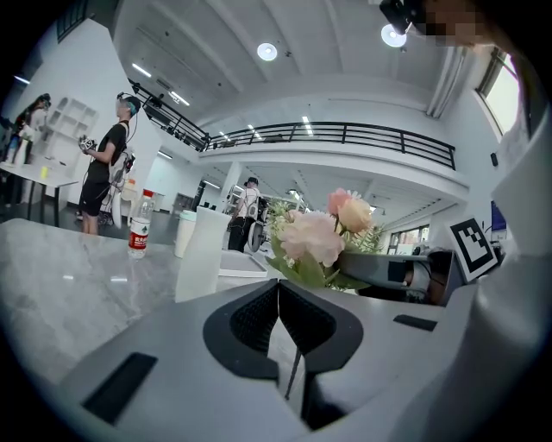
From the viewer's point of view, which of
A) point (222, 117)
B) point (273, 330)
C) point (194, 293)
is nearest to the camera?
point (194, 293)

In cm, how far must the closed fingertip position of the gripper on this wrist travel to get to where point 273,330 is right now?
26.0

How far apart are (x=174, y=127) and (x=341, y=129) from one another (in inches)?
212.14

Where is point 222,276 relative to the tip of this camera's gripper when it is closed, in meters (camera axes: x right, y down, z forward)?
(-0.213, 0.165, 0.334)

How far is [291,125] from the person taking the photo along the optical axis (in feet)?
10.02

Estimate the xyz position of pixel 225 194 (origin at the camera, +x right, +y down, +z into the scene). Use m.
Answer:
(-1.365, -0.636, 3.311)

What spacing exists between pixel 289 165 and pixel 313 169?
1.843 ft

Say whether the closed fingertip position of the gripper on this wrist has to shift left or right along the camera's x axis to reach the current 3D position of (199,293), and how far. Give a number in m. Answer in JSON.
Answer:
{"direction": "left", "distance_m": 0.167}

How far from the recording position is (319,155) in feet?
7.83

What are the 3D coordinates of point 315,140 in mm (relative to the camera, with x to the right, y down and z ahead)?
(913, -1856, 2751)

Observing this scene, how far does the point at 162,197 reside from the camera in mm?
4267

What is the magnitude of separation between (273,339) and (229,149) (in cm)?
428.2

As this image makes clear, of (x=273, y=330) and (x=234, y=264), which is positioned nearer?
(x=273, y=330)

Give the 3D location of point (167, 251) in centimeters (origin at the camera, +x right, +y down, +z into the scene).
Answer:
(-45.9, 14.0, 44.7)

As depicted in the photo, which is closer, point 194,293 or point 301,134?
point 194,293

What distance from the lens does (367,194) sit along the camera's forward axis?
295.5cm

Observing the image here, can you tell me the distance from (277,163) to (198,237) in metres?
3.02

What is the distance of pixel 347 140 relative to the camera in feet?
8.11

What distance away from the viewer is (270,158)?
2.92 metres

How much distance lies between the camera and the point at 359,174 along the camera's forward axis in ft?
7.13

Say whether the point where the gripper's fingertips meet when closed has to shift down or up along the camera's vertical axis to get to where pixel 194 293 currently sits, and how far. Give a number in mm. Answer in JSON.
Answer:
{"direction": "down", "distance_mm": 101}

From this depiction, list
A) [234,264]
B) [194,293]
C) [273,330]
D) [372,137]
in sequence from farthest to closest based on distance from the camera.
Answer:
[372,137] → [234,264] → [273,330] → [194,293]

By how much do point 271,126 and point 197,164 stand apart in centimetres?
327.2

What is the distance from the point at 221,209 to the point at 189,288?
3312 millimetres

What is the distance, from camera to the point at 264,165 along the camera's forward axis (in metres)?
3.25

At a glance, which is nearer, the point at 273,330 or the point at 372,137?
the point at 273,330

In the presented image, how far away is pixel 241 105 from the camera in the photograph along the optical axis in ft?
14.35
